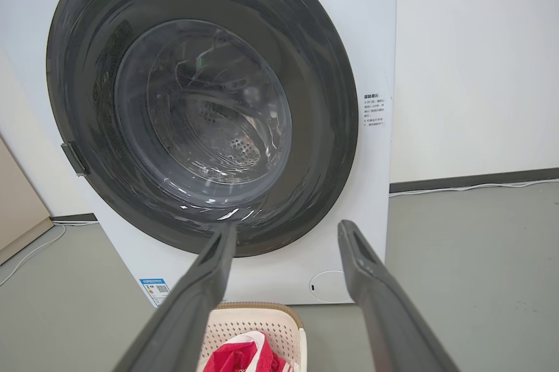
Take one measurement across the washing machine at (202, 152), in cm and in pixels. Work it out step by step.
Real size ~ 54.5 cm
Edges: (64, 152), (389, 152)
Size in the image = 389 - 64 = 325 px
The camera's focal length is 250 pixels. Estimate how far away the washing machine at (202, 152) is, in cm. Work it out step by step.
Depth = focal length * real size / size in the image = 250 * 54.5 / 325 = 41.9 cm
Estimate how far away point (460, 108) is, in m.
0.79
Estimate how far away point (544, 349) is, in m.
0.45
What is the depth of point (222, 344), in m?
0.48
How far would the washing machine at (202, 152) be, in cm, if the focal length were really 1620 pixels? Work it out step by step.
Depth = focal length * real size / size in the image = 1620 * 54.5 / 325 = 271.7 cm
